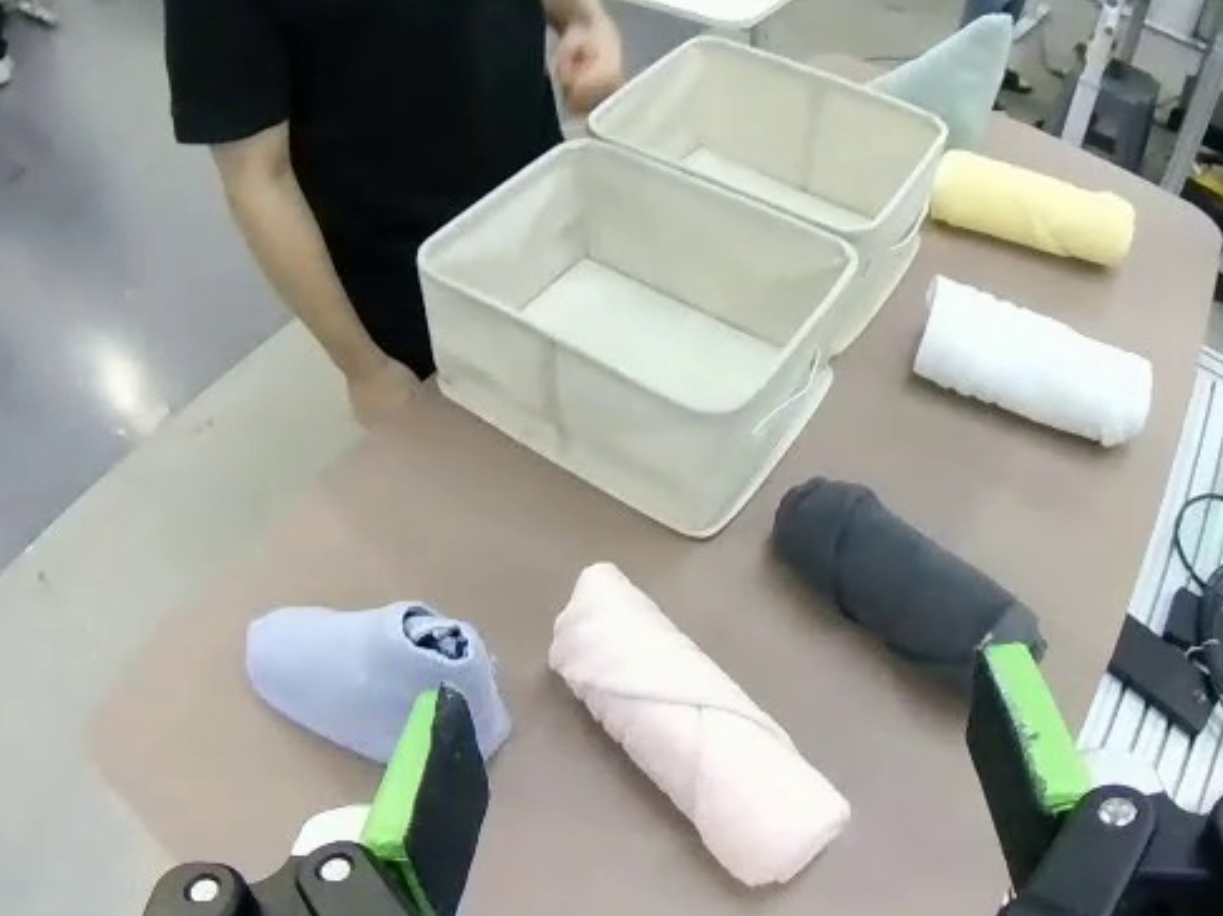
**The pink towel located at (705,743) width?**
Approximately 2.9 inches

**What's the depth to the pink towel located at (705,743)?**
Approximately 19.7 inches

